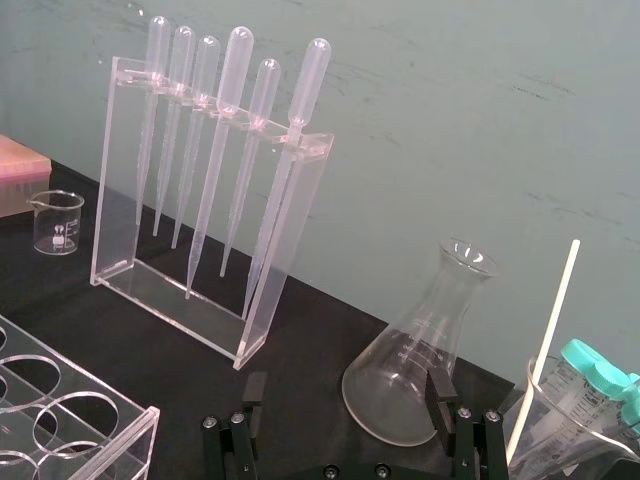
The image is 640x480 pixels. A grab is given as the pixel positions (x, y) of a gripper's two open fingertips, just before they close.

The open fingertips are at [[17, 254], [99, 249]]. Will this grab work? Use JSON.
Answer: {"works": false, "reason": "misses"}

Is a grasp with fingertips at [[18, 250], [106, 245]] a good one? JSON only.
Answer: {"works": false, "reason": "misses"}

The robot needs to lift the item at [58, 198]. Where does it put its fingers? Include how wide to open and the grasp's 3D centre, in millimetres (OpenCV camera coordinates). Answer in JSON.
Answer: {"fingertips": [[13, 226], [94, 228]], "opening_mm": 63, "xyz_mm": [-249, -18, 363]}

